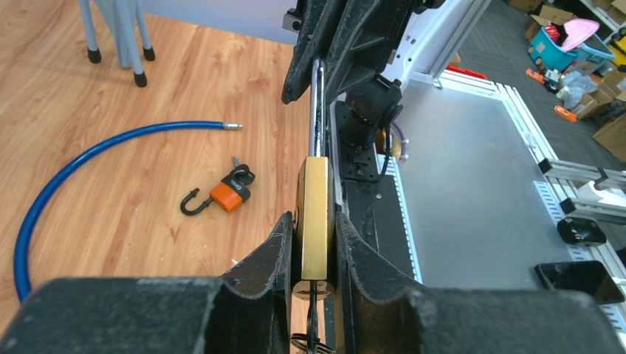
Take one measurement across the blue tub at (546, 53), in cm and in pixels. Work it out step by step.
Physical size ≈ 45.7 cm
Edges: (532, 41), (568, 65)
Size in pixels = sqrt((568 - 532)^2 + (65 - 41)^2) = 43 px
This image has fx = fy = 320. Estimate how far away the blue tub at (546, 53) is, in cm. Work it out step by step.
Distance from the camera = focal length * physical size / size in pixels = 320 * 45.7 / 43 = 340.1 cm
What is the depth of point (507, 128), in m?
0.802
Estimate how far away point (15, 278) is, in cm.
34.1
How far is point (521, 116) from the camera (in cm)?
86.1
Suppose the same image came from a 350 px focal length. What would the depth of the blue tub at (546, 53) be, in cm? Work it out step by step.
Distance from the camera = focal length * physical size / size in pixels = 350 * 45.7 / 43 = 372.0 cm
